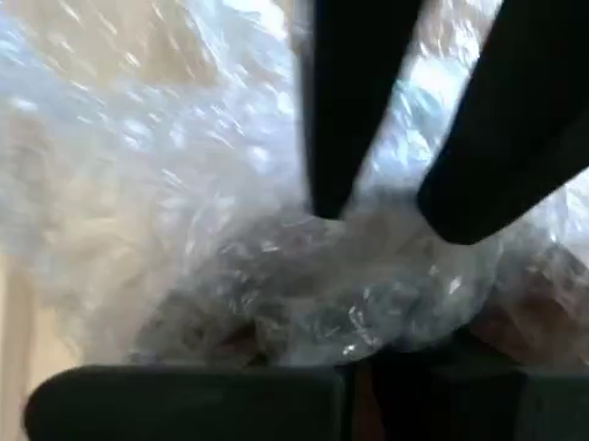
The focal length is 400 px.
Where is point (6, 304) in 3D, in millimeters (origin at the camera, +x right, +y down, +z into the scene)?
(-103, 30, 152)

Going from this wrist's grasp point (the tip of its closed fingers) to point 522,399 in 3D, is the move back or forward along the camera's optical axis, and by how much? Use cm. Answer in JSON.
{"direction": "back", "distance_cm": 7.4}

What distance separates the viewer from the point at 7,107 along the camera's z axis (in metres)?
0.149

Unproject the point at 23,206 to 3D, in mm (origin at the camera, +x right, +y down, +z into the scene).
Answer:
(-96, -5, 151)

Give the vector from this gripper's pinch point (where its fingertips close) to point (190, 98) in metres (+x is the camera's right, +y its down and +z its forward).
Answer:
(-0.059, -0.064, 0.044)

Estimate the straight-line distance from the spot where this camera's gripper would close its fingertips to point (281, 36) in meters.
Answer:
0.100

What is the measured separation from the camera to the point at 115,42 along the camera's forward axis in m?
0.153

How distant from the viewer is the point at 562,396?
0.110 ft

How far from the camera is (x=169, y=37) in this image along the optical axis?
152mm

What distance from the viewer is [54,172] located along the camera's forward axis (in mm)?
150

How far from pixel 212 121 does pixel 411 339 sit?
111 mm

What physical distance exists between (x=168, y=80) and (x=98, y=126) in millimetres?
30

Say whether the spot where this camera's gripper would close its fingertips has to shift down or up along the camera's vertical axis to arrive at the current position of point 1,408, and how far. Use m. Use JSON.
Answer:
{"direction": "down", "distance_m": 0.049}

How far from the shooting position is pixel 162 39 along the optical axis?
0.153 meters

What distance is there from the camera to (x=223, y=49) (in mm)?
151

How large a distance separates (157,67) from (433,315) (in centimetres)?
13.5

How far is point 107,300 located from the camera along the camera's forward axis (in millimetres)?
146

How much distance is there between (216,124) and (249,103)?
0.014 meters

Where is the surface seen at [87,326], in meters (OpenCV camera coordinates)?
(-0.073, 0.038, 0.149)

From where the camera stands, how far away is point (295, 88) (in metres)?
0.146

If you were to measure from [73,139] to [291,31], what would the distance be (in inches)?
3.49
